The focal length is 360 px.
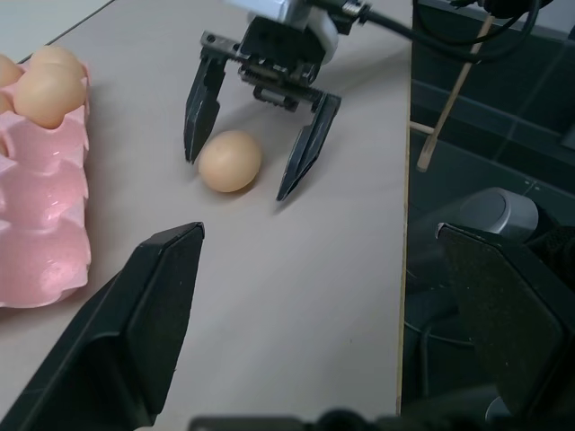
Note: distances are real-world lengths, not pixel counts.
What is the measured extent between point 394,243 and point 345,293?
0.051m

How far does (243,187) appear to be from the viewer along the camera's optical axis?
251 mm

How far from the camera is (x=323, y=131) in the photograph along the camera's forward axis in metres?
0.228

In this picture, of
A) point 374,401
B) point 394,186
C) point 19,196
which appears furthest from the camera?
point 394,186

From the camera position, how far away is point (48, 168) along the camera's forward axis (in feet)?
0.763

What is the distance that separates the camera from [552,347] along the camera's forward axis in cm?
6.1

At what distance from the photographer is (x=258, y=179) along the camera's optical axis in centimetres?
25.7

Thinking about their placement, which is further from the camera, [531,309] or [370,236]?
[370,236]

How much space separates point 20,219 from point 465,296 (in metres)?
0.228

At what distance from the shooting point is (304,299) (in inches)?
7.90

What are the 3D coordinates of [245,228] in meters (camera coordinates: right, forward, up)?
(-0.027, 0.229, -0.007)

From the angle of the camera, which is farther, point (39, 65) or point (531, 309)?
point (39, 65)

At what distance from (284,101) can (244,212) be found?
0.279 feet

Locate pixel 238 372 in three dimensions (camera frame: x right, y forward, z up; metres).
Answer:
(-0.024, 0.174, -0.077)

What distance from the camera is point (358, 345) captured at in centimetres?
18.5

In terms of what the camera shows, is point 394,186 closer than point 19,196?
No

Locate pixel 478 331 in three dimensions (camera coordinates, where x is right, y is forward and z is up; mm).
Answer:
(46, 84, -27)

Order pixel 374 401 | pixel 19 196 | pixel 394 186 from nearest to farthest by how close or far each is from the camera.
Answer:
pixel 374 401, pixel 19 196, pixel 394 186

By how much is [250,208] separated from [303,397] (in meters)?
0.121

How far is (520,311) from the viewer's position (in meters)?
0.069

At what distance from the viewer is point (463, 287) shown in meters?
0.090

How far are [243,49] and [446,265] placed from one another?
7.41 inches
